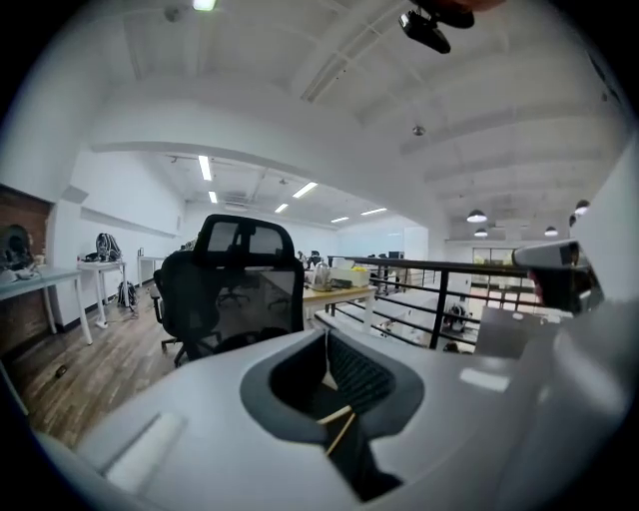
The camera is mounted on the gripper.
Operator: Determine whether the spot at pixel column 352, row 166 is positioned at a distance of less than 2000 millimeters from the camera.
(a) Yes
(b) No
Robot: b
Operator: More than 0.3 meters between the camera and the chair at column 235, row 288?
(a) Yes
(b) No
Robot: a
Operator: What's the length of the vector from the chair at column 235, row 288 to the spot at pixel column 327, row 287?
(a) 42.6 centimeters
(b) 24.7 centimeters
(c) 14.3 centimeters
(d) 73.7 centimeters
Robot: d
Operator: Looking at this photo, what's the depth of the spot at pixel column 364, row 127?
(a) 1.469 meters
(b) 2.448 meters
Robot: b
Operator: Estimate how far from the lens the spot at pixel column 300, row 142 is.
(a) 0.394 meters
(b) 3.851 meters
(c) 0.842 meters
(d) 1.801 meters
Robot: d
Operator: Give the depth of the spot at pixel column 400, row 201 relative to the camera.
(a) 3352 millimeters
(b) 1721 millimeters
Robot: a
